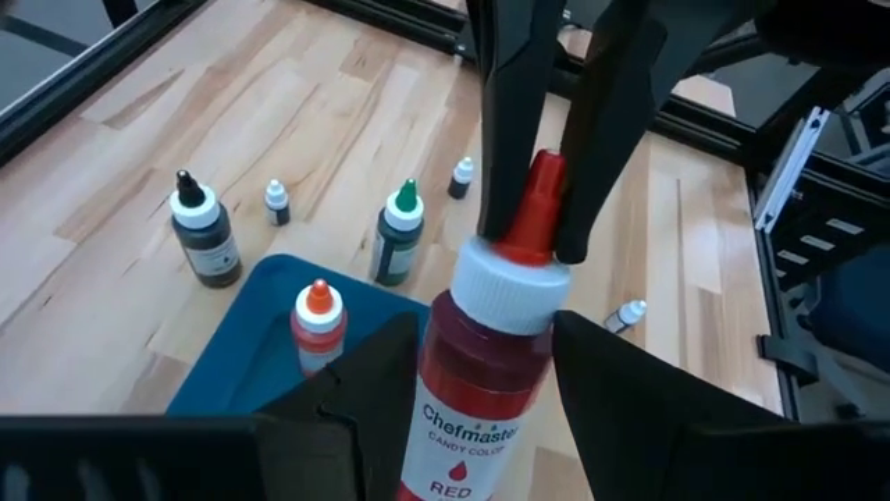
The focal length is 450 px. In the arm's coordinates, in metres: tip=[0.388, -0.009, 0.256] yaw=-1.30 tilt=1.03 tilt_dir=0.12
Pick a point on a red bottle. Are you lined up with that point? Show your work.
Red bottle: pixel (479, 383)
Going straight down, the gripper lands at: (489, 333)
Gap right in the image: about -0.002 m
Gap up in the image: about -0.012 m
Image right, in the arm's axes = (cos(yaw), sin(yaw)) = (cos(-1.30), sin(-1.30)) = (0.267, -0.964)
Image up, in the arm's axes = (-sin(yaw), cos(yaw)) = (0.964, 0.267)
Move = gap right * image right + gap up * image up = -0.002 * (0.267, -0.964) + (-0.012) * (0.964, 0.267) = (-0.012, -0.001) m
New position = tip + move = (0.388, -0.009) + (-0.012, -0.001) = (0.376, -0.010) m
Length of the move = sqrt((-0.012)^2 + (-0.001)^2) = 0.012 m
Lined up (within 0.02 m)? 0.012 < 0.02, so yes
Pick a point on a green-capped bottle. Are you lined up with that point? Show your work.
Green-capped bottle: pixel (397, 233)
Going straight down, the gripper lands at: (489, 333)
Gap right in the image: about -0.010 m
Gap up in the image: about 0.166 m
Image right, in the arm's axes = (cos(yaw), sin(yaw)) = (cos(-1.30), sin(-1.30)) = (0.267, -0.964)
Image up, in the arm's axes = (-sin(yaw), cos(yaw)) = (0.964, 0.267)
Move = gap right * image right + gap up * image up = -0.010 * (0.267, -0.964) + 0.166 * (0.964, 0.267) = (0.157, 0.054) m
New position = tip + move = (0.388, -0.009) + (0.157, 0.054) = (0.545, 0.045) m
Length of the move = sqrt(0.157^2 + 0.054^2) = 0.166 m
Lined up (within 0.02 m)? 0.166 >= 0.02, so no
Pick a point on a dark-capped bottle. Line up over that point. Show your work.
Dark-capped bottle: pixel (206, 233)
Going straight down, the gripper lands at: (489, 333)
Gap right in the image: about -0.137 m
Gap up in the image: about 0.144 m
Image right, in the arm's axes = (cos(yaw), sin(yaw)) = (cos(-1.30), sin(-1.30)) = (0.267, -0.964)
Image up, in the arm's axes = (-sin(yaw), cos(yaw)) = (0.964, 0.267)
Move = gap right * image right + gap up * image up = -0.137 * (0.267, -0.964) + 0.144 * (0.964, 0.267) = (0.102, 0.171) m
New position = tip + move = (0.388, -0.009) + (0.102, 0.171) = (0.490, 0.162) m
Length of the move = sqrt(0.102^2 + 0.171^2) = 0.199 m
Lined up already (within 0.02 m)? 0.199 >= 0.02, so no
